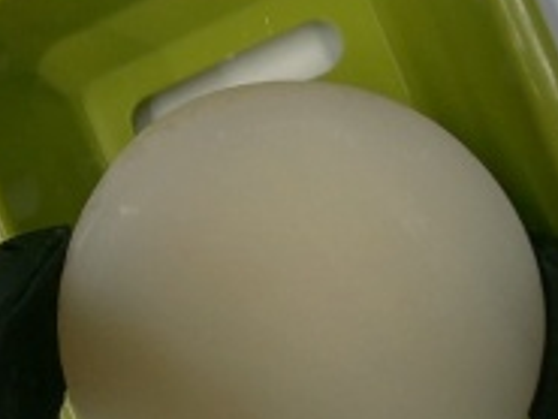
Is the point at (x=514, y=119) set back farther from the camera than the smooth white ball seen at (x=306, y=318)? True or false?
true
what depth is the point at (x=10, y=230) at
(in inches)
It's roughly 4.1 inches from the lens.
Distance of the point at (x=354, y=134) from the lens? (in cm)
The depth is 7.4 centimetres.
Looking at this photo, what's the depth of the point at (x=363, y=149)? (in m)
Depth: 0.074 metres.
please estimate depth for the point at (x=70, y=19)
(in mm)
116 millimetres or so.
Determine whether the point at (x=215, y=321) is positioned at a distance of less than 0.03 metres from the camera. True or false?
false
